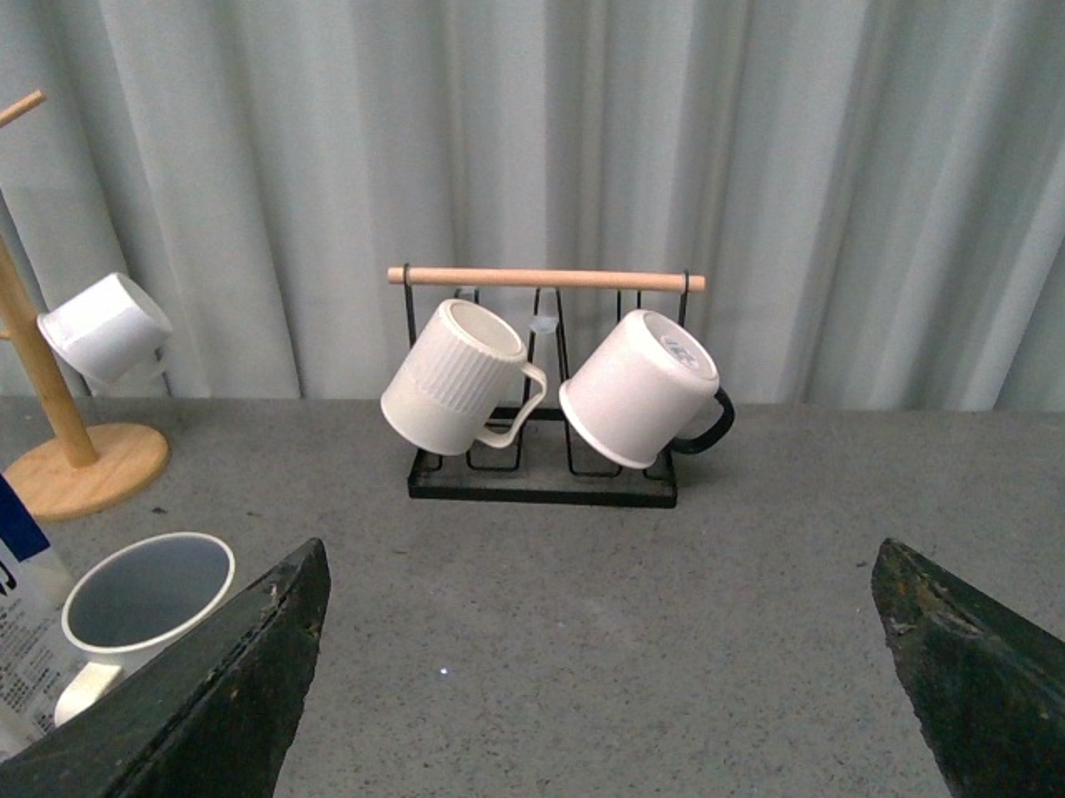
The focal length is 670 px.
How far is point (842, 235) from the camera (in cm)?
64.4
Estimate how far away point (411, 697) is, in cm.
39.5
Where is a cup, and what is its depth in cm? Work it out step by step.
Pixel: (463, 361)
Edge pixels: (427, 450), (508, 324)
Span in the image = √((508 − 427)² + (450 − 324)²) = 150 px
Physical span ≈ 11.6 cm
Depth = focal length × physical span / span in the image = 670 × 11.6 / 150 = 51.8 cm
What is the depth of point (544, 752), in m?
0.366
